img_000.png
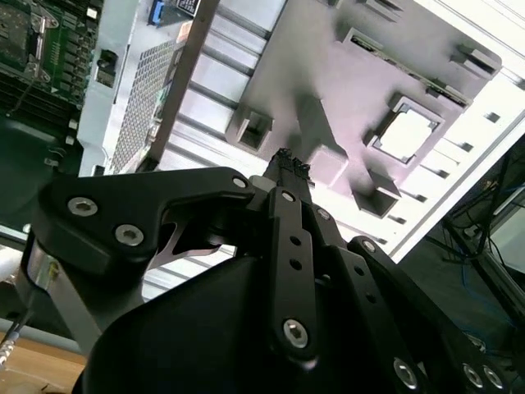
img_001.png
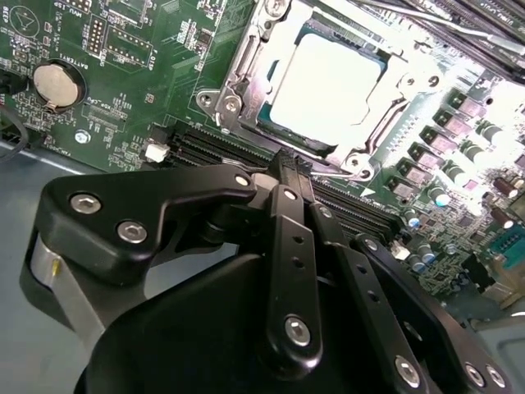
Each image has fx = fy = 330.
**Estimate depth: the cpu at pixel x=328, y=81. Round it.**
15 centimeters

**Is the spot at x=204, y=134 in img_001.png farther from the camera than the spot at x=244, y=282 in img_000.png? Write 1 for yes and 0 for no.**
1

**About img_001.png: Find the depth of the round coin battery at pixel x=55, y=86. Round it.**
15 centimeters

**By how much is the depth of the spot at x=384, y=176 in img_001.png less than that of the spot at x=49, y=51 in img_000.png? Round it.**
13 centimeters

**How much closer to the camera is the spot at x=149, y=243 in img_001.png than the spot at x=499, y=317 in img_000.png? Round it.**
166 centimeters

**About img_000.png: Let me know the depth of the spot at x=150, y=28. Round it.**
19 centimeters

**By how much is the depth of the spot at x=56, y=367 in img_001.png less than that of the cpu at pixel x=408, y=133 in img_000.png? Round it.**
11 centimeters

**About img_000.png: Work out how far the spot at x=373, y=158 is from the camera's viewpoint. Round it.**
38 centimeters

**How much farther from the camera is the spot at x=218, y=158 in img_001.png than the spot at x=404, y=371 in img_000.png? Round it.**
11 centimeters

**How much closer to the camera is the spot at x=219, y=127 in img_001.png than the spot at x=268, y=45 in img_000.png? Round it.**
16 centimeters

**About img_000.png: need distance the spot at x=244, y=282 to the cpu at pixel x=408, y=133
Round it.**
32 centimeters

